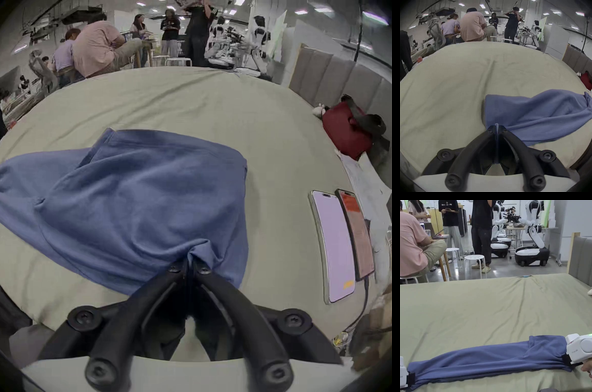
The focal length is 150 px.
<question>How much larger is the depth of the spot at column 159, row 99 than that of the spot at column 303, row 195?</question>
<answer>approx. 0.12 m</answer>
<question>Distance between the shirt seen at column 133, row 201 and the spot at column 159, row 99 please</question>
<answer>approx. 0.29 m</answer>
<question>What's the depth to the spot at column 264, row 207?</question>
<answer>approx. 0.15 m</answer>
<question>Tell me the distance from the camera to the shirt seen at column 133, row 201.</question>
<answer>approx. 0.13 m</answer>
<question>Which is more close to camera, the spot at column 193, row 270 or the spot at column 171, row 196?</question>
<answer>the spot at column 193, row 270</answer>
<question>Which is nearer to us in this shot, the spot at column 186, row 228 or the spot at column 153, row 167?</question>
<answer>the spot at column 186, row 228</answer>
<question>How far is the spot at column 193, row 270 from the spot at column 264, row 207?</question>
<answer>approx. 0.11 m</answer>
